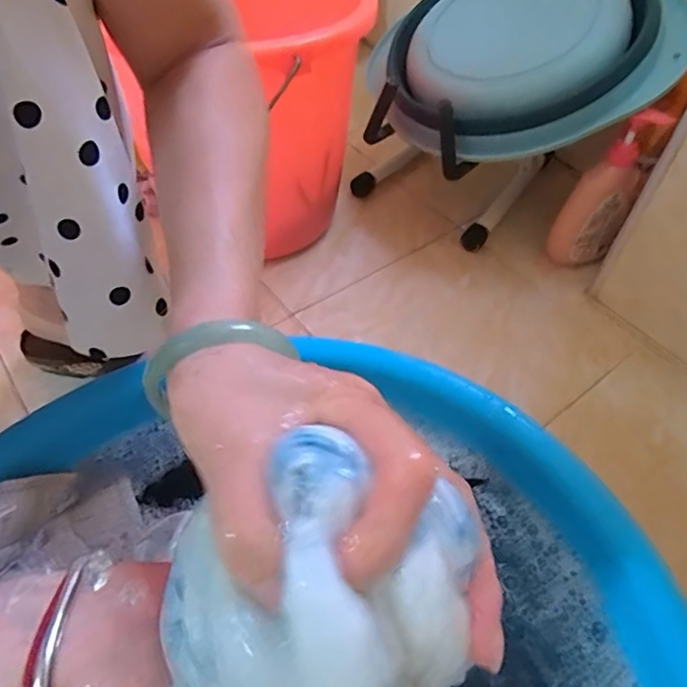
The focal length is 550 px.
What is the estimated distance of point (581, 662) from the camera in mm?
344

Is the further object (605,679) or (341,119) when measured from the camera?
(341,119)

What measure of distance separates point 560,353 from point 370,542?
1.834ft

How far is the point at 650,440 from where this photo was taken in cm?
58.6

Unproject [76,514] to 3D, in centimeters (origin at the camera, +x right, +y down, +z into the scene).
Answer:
(-18.3, 11.7, 39.2)

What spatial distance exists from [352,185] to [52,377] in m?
0.486

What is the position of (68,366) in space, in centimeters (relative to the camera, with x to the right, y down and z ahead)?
(-28.5, 2.3, 58.5)

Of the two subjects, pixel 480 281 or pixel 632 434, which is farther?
pixel 480 281

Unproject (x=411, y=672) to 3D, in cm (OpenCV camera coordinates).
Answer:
(2.2, 10.4, 17.8)

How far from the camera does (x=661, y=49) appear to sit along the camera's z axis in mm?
602

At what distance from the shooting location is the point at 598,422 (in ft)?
1.963

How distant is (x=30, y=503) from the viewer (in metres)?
0.377

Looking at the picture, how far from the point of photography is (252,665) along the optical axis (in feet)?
0.558

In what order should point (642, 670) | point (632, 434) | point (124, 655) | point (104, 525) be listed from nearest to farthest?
1. point (124, 655)
2. point (642, 670)
3. point (104, 525)
4. point (632, 434)

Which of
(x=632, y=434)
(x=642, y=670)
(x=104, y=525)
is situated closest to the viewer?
(x=642, y=670)

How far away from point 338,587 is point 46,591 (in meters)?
0.133

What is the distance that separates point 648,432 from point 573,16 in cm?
51.0

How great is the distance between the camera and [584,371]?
65.1 centimetres

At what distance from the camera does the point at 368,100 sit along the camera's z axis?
2.951 feet

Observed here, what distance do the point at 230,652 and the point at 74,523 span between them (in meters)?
0.259

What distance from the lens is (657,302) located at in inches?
26.28

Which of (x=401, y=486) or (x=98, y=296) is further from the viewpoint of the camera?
(x=98, y=296)

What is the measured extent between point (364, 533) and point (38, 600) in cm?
13.9
